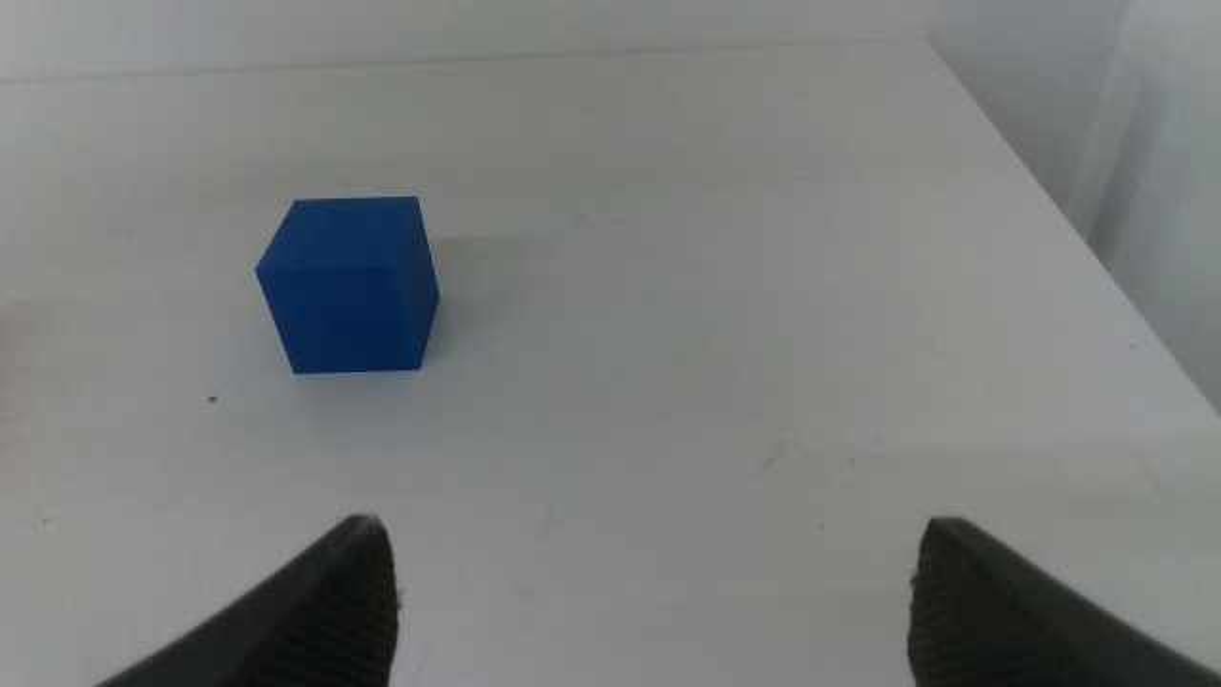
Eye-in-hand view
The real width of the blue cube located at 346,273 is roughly 0.072 meters.
